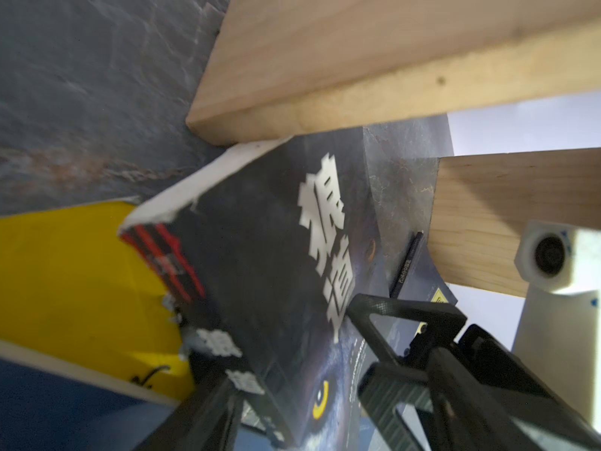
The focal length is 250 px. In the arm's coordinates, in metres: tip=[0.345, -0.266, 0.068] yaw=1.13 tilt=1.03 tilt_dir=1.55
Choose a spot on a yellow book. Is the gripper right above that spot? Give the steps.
Yellow book: pixel (64, 265)
Spot straight below the gripper: (299, 355)
Gap right in the image ≈ -0.057 m
Gap up in the image ≈ 0.043 m
Image right, in the arm's axes = (cos(yaw), sin(yaw)) = (cos(1.13), sin(1.13)) = (0.427, 0.904)
Image up, in the arm's axes = (-sin(yaw), cos(yaw)) = (-0.904, 0.427)
Move = gap right * image right + gap up * image up = -0.057 * (0.427, 0.904) + 0.043 * (-0.904, 0.427) = (-0.063, -0.033) m
Target = tip + move = (0.345, -0.266) + (-0.063, -0.033) = (0.282, -0.299) m
Length of the move = sqrt((-0.063)^2 + (-0.033)^2) = 0.071 m
Lined up (within 0.02 m)? 0.071 >= 0.02, so no
